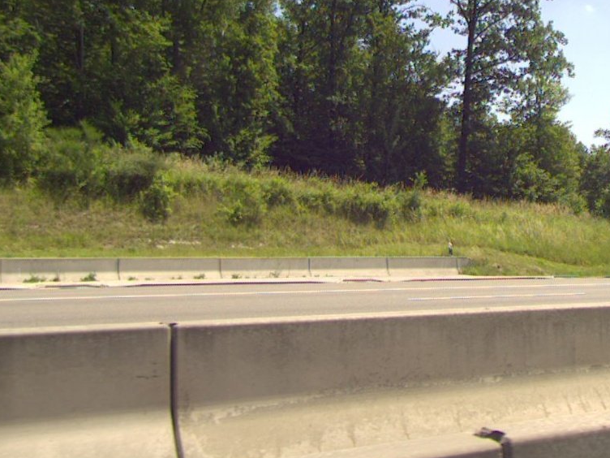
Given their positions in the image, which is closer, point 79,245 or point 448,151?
point 79,245

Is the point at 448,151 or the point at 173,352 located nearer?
the point at 173,352

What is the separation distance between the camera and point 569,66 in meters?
51.2

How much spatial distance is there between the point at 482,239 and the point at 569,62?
68.5 ft

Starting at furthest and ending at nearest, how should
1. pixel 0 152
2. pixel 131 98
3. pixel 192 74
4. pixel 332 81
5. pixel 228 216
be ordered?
pixel 332 81 → pixel 192 74 → pixel 131 98 → pixel 228 216 → pixel 0 152

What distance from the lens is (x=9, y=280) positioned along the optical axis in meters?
23.5

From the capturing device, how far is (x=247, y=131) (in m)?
47.0

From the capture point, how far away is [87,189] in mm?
31433

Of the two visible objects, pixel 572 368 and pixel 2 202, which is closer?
pixel 572 368

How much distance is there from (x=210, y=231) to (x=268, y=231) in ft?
8.12

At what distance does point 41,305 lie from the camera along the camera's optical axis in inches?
613

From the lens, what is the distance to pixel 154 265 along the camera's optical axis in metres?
27.0

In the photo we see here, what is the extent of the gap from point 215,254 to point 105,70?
21027 mm

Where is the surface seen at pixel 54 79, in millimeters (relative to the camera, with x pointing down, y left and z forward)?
(-7953, 13789, 45433)

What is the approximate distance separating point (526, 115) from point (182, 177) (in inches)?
1327

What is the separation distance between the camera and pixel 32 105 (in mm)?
31386

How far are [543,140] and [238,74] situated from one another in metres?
26.0

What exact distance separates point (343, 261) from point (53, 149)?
38.5 feet

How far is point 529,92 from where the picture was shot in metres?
59.2

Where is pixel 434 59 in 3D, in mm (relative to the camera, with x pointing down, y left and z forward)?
(-10507, -8401, 50914)

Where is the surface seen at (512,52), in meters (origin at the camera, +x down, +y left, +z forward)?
(-11.75, -14.41, 54.30)

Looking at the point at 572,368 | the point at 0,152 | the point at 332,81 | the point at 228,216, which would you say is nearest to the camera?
the point at 572,368

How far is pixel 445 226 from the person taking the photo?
117 ft
